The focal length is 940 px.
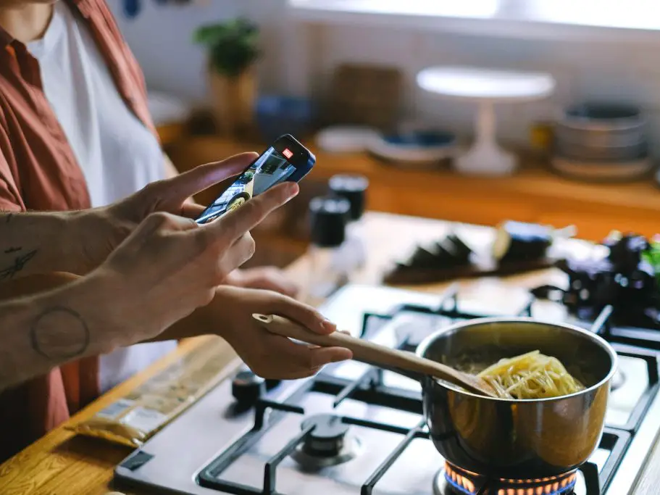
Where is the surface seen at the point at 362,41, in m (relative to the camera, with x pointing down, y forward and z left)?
(-0.70, 3.17, -0.11)

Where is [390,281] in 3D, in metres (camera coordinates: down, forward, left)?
(0.06, 1.67, -0.11)

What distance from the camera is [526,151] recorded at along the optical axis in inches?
117

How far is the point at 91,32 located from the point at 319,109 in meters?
1.84

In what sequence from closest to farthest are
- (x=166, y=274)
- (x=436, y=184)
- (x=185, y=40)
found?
(x=166, y=274)
(x=436, y=184)
(x=185, y=40)

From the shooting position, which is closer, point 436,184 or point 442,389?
point 442,389

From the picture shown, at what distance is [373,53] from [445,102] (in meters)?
0.30

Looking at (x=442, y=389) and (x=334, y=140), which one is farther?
(x=334, y=140)

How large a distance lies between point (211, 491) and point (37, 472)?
222 millimetres

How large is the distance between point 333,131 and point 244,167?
2050 millimetres

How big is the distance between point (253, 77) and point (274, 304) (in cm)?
222

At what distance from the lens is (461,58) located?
302 centimetres

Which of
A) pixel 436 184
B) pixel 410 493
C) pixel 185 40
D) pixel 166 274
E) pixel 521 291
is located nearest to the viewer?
pixel 166 274

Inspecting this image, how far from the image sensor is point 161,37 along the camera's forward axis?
353cm

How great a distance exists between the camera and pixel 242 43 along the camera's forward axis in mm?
3082

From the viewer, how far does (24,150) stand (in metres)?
1.27

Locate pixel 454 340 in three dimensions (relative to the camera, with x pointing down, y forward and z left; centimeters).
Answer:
(11, 113, -15)

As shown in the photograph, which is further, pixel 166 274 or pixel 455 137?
pixel 455 137

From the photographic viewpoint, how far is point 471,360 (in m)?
1.15

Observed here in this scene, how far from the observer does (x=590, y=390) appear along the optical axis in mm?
936

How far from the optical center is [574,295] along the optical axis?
1507 mm

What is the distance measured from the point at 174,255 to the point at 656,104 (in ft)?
7.49

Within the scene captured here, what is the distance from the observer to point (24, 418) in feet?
4.20
